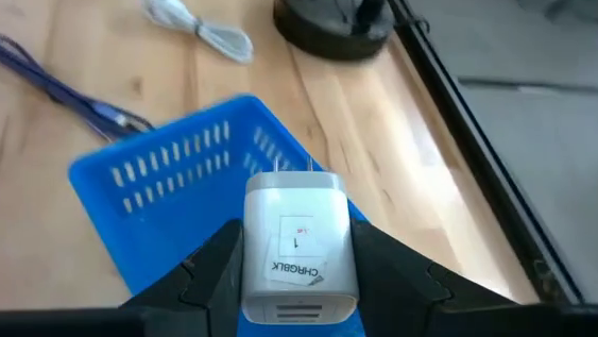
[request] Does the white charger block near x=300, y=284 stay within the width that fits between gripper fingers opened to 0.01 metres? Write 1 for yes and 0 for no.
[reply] 0
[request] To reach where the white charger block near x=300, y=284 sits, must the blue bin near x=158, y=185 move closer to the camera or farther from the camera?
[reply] closer
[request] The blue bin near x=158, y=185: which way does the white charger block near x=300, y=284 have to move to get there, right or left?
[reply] left
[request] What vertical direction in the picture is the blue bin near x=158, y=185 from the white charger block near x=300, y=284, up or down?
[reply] up
